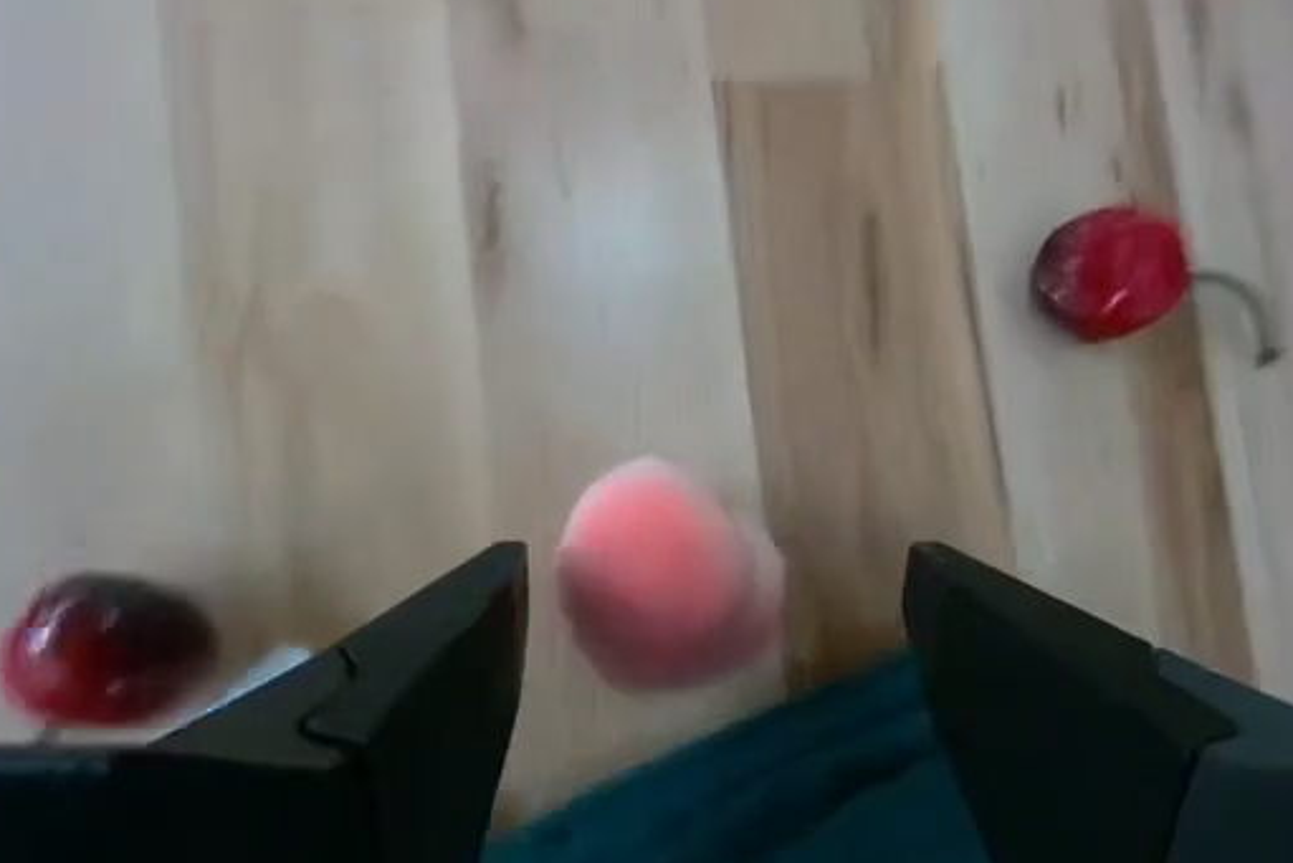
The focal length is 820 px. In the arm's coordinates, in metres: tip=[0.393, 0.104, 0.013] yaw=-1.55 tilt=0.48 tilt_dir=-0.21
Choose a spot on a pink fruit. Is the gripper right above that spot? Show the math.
Pink fruit: at (666, 575)
Going straight down, the gripper lands at: (733, 586)
Error right in the image ≈ -0.009 m
Error up in the image ≈ 0.001 m
Image right, in the arm's axes = (cos(yaw), sin(yaw)) = (cos(-1.55), sin(-1.55)) = (0.021, -1.000)
Image up, in the arm's axes = (-sin(yaw), cos(yaw)) = (1.000, 0.021)
Move = error right × image right + error up × image up = -0.009 × (0.021, -1.000) + 0.001 × (1.000, 0.021) = (0.001, 0.009) m
Goal = tip + move = (0.393, 0.104) + (0.001, 0.009) = (0.394, 0.113) m
Length of the move = √(0.001² + 0.009²) = 0.009 m
Lined up (within 0.02 m)? 0.009 < 0.02, so yes
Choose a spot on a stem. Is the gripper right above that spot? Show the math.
Stem: at (1253, 307)
Going straight down, the gripper lands at: (733, 586)
Error right in the image ≈ 0.107 m
Error up in the image ≈ 0.050 m
Image right, in the arm's axes = (cos(yaw), sin(yaw)) = (cos(-1.55), sin(-1.55)) = (0.021, -1.000)
Image up, in the arm's axes = (-sin(yaw), cos(yaw)) = (1.000, 0.021)
Move = error right × image right + error up × image up = 0.107 × (0.021, -1.000) + 0.050 × (1.000, 0.021) = (0.052, -0.106) m
Goal = tip + move = (0.393, 0.104) + (0.052, -0.106) = (0.445, -0.002) m
Length of the move = √(0.052² + (-0.106)²) = 0.118 m
Lined up (within 0.02 m)? 0.118 ≥ 0.02, so no
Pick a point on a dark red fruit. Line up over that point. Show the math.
Dark red fruit: at (102, 651)
Going straight down, the gripper lands at: (733, 586)
Error right in the image ≈ -0.082 m
Error up in the image ≈ -0.008 m
Image right, in the arm's axes = (cos(yaw), sin(yaw)) = (cos(-1.55), sin(-1.55)) = (0.021, -1.000)
Image up, in the arm's axes = (-sin(yaw), cos(yaw)) = (1.000, 0.021)
Move = error right × image right + error up × image up = -0.082 × (0.021, -1.000) + (-0.008) × (1.000, 0.021) = (-0.010, 0.082) m
Goal = tip + move = (0.393, 0.104) + (-0.010, 0.082) = (0.383, 0.186) m
Length of the move = √((-0.010)² + 0.082²) = 0.083 m
Already lined up (within 0.02 m)? 0.083 ≥ 0.02, so no
